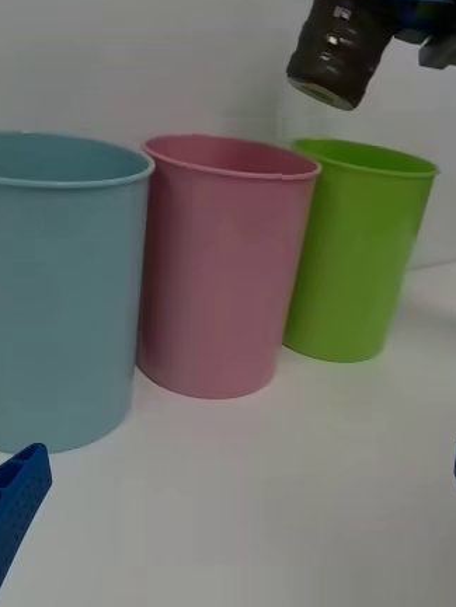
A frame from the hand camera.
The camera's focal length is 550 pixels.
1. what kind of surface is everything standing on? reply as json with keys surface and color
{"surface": "smooth flat surface", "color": "white"}
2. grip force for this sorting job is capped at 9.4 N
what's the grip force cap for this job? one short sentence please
the grip force is capped at 9.4 N.
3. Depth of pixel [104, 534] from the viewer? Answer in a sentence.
The distance from the camera to pixel [104, 534] comes out to 359 millimetres.
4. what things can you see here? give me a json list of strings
["light blue bin", "pink bin", "green bin", "dark brown bottle-like object", "blue gripper finger"]
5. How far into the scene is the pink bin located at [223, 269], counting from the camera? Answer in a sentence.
From the lens, the pink bin located at [223, 269] is about 455 millimetres away.
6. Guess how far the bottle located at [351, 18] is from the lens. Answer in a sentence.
The depth of the bottle located at [351, 18] is 360 millimetres.
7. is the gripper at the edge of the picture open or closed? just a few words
it looks open
